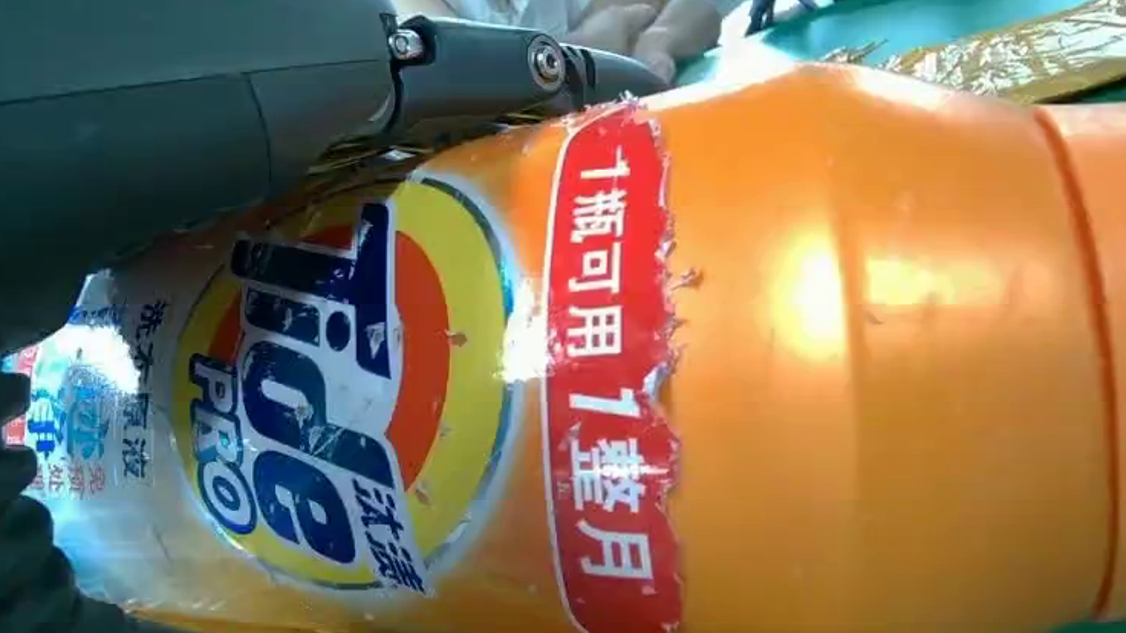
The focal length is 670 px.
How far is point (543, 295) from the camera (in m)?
0.080
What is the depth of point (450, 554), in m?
0.089
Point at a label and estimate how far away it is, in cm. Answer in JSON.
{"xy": [611, 444], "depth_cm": 7.6}
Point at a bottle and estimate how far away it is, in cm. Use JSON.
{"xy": [634, 392], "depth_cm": 7.4}
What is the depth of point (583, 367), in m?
0.077
